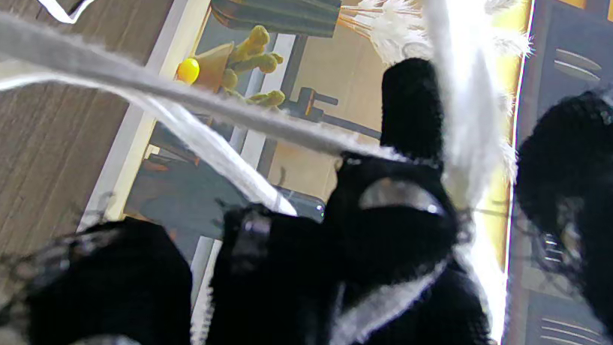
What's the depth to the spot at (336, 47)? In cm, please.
Roughly 56 centimeters.

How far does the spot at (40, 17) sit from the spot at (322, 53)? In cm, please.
My estimate is 36 centimeters.

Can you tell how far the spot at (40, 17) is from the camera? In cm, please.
Its depth is about 28 centimeters.

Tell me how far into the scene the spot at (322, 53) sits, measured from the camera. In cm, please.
56 centimeters.

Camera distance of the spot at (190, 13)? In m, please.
The depth is 0.52 meters.

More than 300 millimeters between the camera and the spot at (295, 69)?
yes

